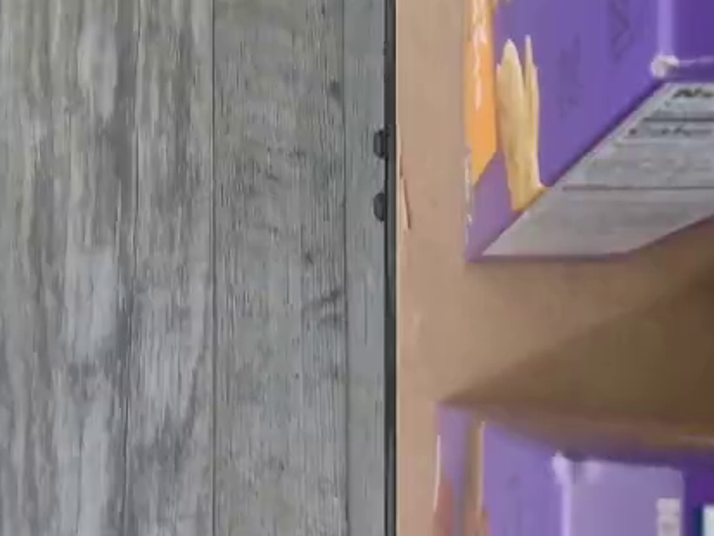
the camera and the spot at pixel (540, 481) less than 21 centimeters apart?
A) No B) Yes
B) Yes
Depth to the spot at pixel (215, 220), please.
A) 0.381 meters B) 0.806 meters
A) 0.381 meters
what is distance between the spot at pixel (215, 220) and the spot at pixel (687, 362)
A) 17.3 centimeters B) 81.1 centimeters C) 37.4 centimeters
A) 17.3 centimeters
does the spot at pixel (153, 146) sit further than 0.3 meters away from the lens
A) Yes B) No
A) Yes
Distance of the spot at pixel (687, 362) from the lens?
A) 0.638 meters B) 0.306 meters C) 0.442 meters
B) 0.306 meters
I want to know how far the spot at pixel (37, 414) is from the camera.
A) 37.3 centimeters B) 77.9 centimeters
A) 37.3 centimeters
